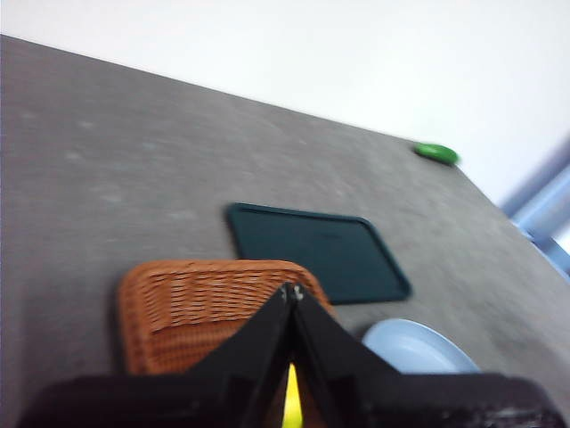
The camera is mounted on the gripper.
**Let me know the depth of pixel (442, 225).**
About 82.1 centimetres.

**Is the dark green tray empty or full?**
It looks empty.

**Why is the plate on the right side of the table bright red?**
It isn't red; it's pale blue.

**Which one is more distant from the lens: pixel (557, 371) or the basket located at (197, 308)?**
Pixel (557, 371).

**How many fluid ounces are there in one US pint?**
There are 16 US fluid ounces in one US pint.

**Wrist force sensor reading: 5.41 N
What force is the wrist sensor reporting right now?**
5.41 N

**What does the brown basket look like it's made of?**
It looks like woven wicker or plastic made to resemble it.

